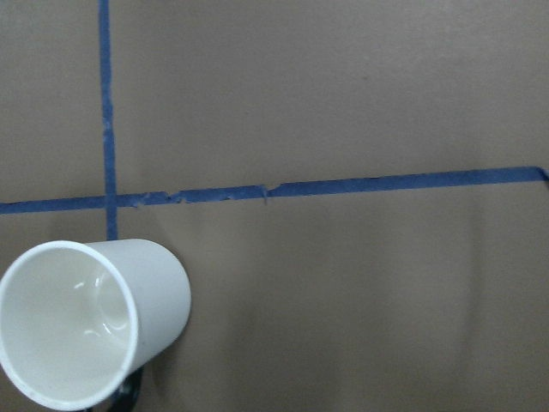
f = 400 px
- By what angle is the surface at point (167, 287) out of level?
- 88 deg.
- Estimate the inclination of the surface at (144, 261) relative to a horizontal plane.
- 87 deg.
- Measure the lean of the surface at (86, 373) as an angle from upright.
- 3 deg.
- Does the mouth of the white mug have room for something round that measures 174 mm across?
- Nope.
